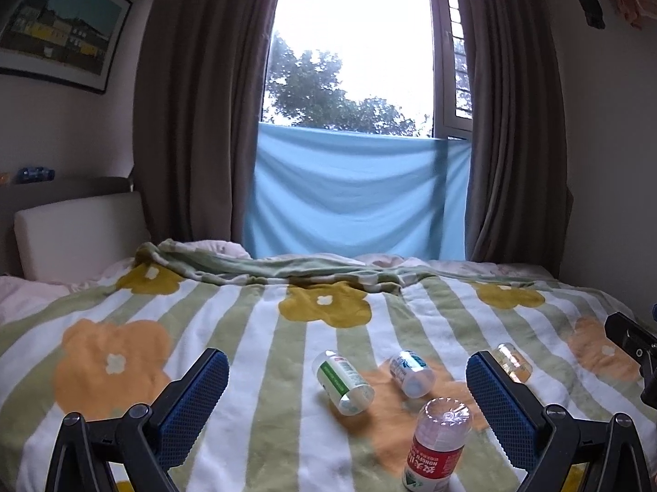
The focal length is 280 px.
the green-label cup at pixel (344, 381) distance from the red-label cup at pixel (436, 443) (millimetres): 181
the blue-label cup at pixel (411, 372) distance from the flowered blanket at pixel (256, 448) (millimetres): 259
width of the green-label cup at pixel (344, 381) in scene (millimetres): 57
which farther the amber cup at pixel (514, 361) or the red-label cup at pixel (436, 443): amber cup
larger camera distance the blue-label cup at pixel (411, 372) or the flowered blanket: blue-label cup
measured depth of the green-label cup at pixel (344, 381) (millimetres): 384
